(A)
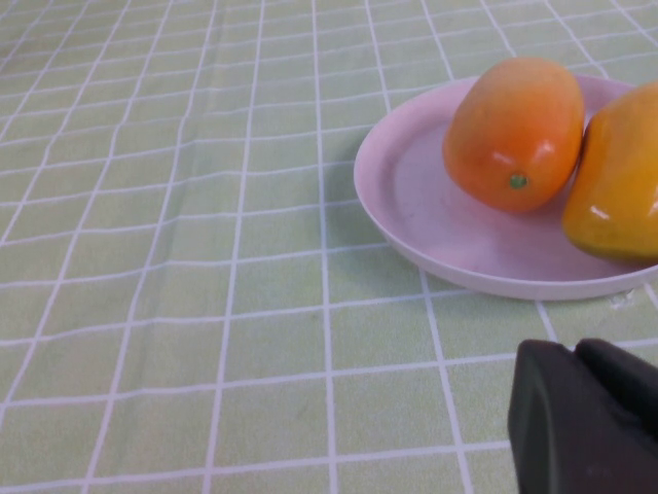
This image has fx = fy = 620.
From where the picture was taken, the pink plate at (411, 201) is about 34.3 centimeters away.
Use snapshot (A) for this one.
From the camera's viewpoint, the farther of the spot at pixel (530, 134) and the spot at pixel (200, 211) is the spot at pixel (200, 211).
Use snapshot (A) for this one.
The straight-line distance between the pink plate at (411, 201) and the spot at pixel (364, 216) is 2.7 centimeters.
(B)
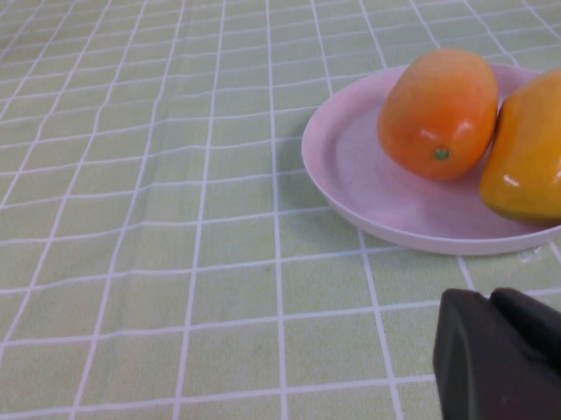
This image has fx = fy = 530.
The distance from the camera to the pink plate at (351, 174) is 33.9 centimeters.
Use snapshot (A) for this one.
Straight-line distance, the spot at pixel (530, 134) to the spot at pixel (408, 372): 11.7 centimeters.
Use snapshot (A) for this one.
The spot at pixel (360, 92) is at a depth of 44.5 centimeters.
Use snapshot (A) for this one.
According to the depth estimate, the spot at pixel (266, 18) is 57.0 centimeters from the camera.
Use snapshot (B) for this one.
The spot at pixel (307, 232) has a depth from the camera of 31.0 centimeters.
